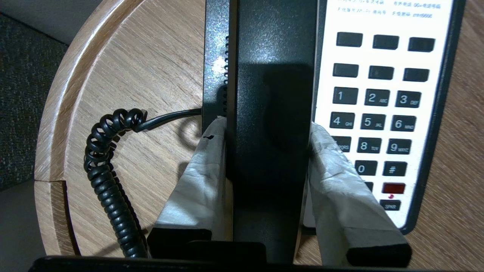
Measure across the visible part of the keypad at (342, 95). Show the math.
True span: about 1.5 cm
Opposite edges: (333, 95), (357, 96)
Span in pixels = sqrt((357 - 333)^2 + (96 - 95)^2) = 24 px
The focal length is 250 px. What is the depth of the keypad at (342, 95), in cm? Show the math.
Distance from the camera = focal length * true span / span in pixels = 250 * 1.5 / 24 = 15.6 cm
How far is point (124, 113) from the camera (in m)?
0.18
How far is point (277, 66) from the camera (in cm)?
11.3
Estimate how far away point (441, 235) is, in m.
0.21
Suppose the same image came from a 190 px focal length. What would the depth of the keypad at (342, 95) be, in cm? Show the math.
Distance from the camera = focal length * true span / span in pixels = 190 * 1.5 / 24 = 11.9 cm
